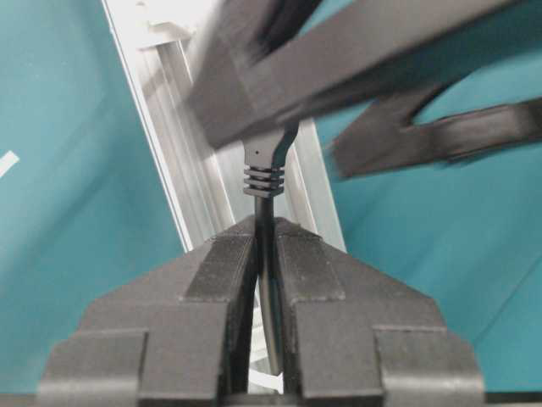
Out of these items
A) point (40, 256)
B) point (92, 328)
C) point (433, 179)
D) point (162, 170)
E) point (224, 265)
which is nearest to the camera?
point (92, 328)

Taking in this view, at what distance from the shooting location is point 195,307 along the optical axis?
0.093 meters

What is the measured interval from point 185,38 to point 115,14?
0.077ft

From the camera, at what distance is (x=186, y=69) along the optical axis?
0.615 ft

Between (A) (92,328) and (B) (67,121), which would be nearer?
(A) (92,328)

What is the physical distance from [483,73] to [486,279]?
101 mm

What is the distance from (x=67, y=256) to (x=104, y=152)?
0.043 metres

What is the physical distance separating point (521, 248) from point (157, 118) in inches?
7.79

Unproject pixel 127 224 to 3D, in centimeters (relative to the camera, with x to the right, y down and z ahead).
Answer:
(-5.6, 0.5, 21.8)

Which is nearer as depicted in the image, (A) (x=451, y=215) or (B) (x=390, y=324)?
(B) (x=390, y=324)

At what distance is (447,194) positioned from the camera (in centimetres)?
26.1

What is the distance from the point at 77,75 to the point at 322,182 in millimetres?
99

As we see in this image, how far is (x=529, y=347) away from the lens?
0.296 metres

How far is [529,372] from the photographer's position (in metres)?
0.299

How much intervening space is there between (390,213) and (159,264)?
0.351 ft

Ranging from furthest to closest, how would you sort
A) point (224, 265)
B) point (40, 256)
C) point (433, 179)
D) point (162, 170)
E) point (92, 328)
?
point (433, 179) → point (40, 256) → point (162, 170) → point (224, 265) → point (92, 328)

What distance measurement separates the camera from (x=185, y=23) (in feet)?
0.594

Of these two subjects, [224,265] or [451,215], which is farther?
[451,215]

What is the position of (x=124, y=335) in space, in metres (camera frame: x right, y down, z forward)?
(-0.021, 0.018, 0.083)

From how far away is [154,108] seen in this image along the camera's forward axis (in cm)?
18.5

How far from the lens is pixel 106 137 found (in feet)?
0.690

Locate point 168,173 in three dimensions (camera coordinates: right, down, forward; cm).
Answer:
(-3.4, -1.3, 19.0)

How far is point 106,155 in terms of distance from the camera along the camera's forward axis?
0.211 meters
